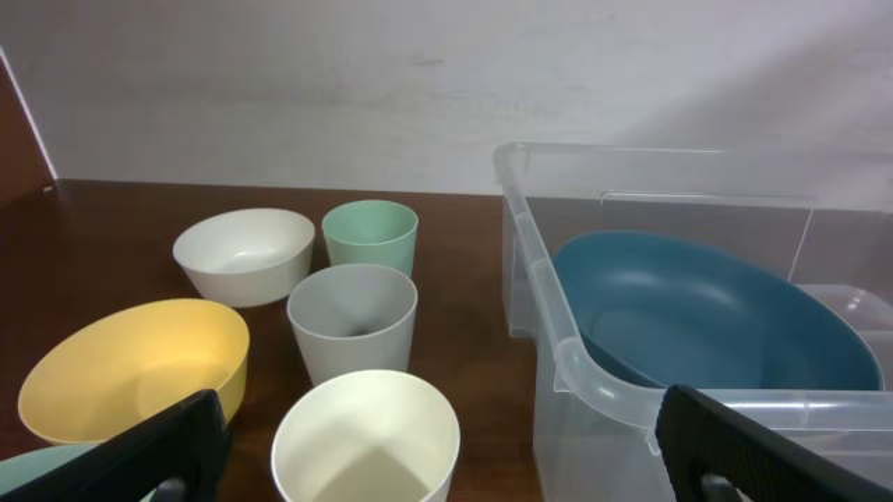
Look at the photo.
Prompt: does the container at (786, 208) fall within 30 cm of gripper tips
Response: No

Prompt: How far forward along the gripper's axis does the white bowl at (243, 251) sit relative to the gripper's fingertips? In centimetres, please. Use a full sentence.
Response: The remaining forward travel before the fingers are even with the white bowl at (243, 251) is 33.4 cm.

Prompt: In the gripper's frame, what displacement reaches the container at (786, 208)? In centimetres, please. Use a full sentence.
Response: In the end effector's own frame, reaching the container at (786, 208) takes a move of 30.0 cm to the right, 6.8 cm down and 30.5 cm forward.

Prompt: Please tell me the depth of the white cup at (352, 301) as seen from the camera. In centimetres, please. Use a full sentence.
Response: The distance between the lens and the white cup at (352, 301) is 31.2 cm.

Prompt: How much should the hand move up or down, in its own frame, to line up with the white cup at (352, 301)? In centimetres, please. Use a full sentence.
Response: For the arm to point straight at the white cup at (352, 301), its up/down shift in the gripper's frame is 9.6 cm down.

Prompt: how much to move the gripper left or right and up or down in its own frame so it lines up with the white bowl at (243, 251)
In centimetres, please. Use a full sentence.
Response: The sideways and vertical offset from the gripper's axis to the white bowl at (243, 251) is 20.5 cm to the left and 12.6 cm down.

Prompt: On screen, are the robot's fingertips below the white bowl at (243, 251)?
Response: Yes.

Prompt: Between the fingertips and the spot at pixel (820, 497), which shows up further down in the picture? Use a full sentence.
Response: The spot at pixel (820, 497) is further down in the picture.

